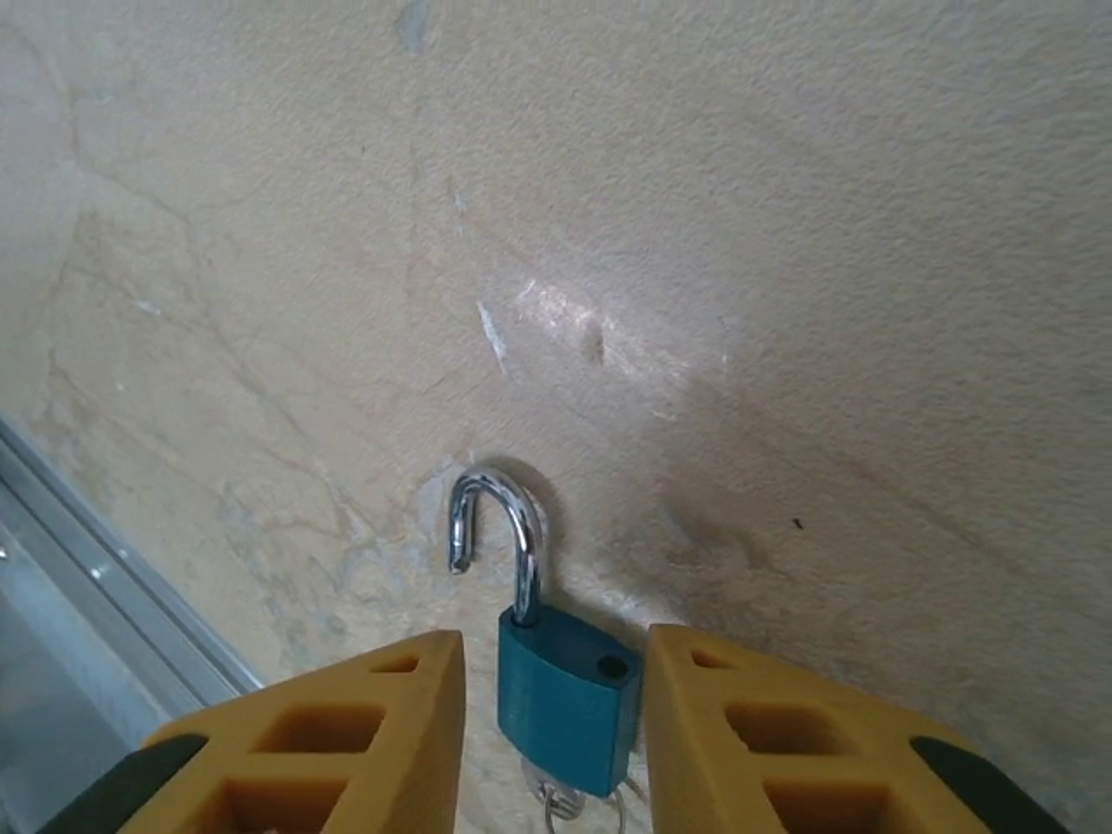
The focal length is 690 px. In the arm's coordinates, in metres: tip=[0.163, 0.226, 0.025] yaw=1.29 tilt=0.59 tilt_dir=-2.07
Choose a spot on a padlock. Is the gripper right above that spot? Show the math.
Padlock: at (569, 681)
Spot straight below the gripper: (617, 598)
Offset right in the image ≈ -0.002 m
Offset up in the image ≈ -0.010 m
Image right, in the arm's axes = (cos(yaw), sin(yaw)) = (cos(1.29), sin(1.29)) = (0.277, 0.961)
Image up, in the arm's axes = (-sin(yaw), cos(yaw)) = (-0.961, 0.277)
Move = offset right * image right + offset up * image up = -0.002 * (0.277, 0.961) + (-0.010) * (-0.961, 0.277) = (0.009, -0.005) m
New position = tip + move = (0.163, 0.226) + (0.009, -0.005) = (0.172, 0.221) m
Length of the move = sqrt(0.009^2 + (-0.005)^2) = 0.010 m
Lined up (within 0.02 m)? 0.010 < 0.02, so yes
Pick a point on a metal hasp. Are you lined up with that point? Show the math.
Metal hasp: at (480, 478)
Spot straight below the gripper: (617, 598)
Offset right in the image ≈ -0.025 m
Offset up in the image ≈ 0.016 m
Image right, in the arm's axes = (cos(yaw), sin(yaw)) = (cos(1.29), sin(1.29)) = (0.277, 0.961)
Image up, in the arm's axes = (-sin(yaw), cos(yaw)) = (-0.961, 0.277)
Move = offset right * image right + offset up * image up = -0.025 * (0.277, 0.961) + 0.016 * (-0.961, 0.277) = (-0.022, -0.020) m
New position = tip + move = (0.163, 0.226) + (-0.022, -0.020) = (0.141, 0.206) m
Length of the move = sqrt((-0.022)^2 + (-0.020)^2) = 0.030 m
Lined up (within 0.02 m)? 0.030 >= 0.02, so no
